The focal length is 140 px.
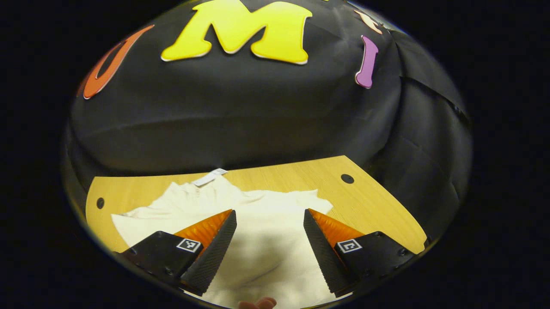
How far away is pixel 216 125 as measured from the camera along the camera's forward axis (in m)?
0.31

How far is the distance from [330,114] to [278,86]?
0.21 meters

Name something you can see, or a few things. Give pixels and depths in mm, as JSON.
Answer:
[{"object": "garment", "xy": [258, 223], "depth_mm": 244}, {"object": "wooden counter", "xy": [365, 201], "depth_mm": 320}]

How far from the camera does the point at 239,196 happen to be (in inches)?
11.89

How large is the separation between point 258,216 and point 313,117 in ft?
1.14

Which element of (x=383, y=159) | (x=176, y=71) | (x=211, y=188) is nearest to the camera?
(x=176, y=71)

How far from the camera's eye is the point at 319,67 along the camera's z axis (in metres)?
0.30

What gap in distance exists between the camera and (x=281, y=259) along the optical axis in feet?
0.58

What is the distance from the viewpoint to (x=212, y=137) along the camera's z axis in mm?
320

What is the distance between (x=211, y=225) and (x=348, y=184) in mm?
412

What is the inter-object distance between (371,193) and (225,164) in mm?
477

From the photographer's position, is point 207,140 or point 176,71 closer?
point 176,71

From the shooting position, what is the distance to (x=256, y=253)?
0.603 feet

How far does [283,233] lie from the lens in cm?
22.8

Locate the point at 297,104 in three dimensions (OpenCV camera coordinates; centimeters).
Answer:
(6.6, -16.8, 35.5)

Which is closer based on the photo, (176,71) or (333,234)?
(333,234)

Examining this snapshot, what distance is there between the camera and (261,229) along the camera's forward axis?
9.16 inches

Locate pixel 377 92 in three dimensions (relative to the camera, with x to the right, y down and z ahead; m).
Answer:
(0.451, -0.325, 0.410)
